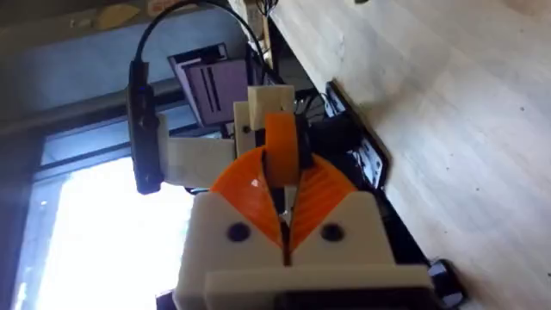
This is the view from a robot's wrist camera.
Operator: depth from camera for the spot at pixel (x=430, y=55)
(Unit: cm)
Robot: About 30.3cm.
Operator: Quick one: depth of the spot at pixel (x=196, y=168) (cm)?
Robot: It's about 38.8cm away.
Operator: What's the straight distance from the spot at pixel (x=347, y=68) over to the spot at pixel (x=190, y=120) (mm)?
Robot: The distance is about 3218mm.
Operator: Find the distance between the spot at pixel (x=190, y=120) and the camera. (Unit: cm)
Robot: Close to 351.2cm.
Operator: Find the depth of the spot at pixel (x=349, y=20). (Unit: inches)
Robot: I'd estimate 17.5in.
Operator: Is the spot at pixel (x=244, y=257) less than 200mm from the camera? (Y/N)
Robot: Y
